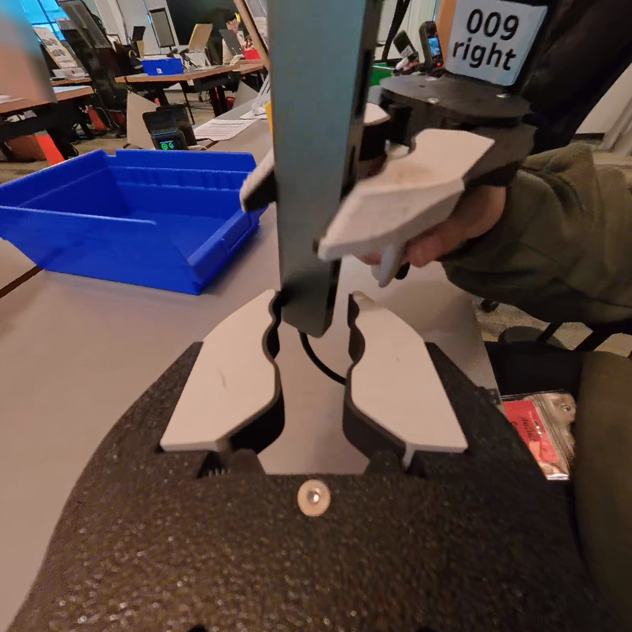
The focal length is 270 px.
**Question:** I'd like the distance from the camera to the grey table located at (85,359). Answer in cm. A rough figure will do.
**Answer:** About 27 cm from the camera.

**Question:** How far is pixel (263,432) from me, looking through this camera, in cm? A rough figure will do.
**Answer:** Roughly 7 cm from the viewpoint.

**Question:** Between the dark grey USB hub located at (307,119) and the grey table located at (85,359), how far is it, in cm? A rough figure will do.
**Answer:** About 32 cm, straight-line.

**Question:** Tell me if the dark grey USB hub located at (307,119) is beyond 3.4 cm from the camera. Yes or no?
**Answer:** Yes

